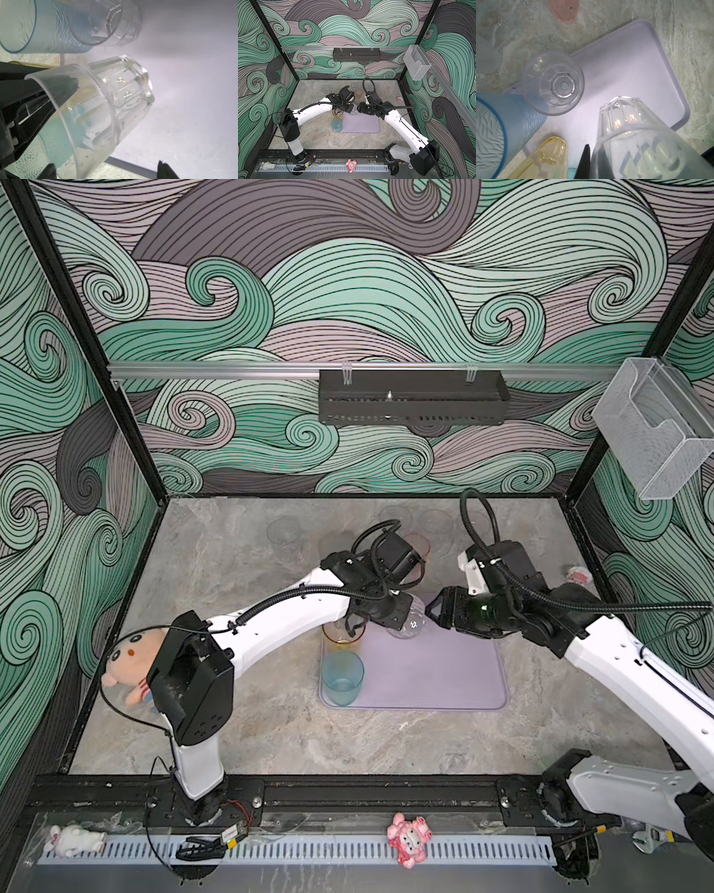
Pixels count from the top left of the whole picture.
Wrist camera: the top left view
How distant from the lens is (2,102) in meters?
0.11

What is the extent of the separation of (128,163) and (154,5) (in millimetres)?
239

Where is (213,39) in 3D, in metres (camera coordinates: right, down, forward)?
(0.122, -0.062, 0.243)

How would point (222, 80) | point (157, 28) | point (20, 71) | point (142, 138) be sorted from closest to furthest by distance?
point (20, 71) → point (222, 80) → point (157, 28) → point (142, 138)

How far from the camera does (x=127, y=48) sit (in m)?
0.30

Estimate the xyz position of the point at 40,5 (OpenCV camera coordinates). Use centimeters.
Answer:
(-9.1, -9.1, 19.5)

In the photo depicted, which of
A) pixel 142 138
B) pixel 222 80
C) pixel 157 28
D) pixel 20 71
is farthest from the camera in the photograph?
pixel 142 138

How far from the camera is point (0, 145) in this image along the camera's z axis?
95 mm

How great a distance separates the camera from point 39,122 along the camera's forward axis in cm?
15.4

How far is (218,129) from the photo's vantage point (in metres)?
0.25

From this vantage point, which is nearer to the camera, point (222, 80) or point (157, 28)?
point (222, 80)

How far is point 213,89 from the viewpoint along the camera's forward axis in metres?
0.25

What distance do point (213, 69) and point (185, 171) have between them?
138mm

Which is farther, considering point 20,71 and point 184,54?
point 184,54

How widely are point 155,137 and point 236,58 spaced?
14.9cm

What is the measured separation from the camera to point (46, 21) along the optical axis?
0.21 meters

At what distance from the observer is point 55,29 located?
22.3cm

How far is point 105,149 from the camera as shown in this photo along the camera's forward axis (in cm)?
13.1

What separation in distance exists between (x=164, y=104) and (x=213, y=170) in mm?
99

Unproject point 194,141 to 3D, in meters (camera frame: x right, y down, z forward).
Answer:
(0.102, 0.064, 0.268)

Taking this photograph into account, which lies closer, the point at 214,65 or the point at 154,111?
the point at 214,65

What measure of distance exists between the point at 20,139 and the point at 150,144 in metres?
0.20
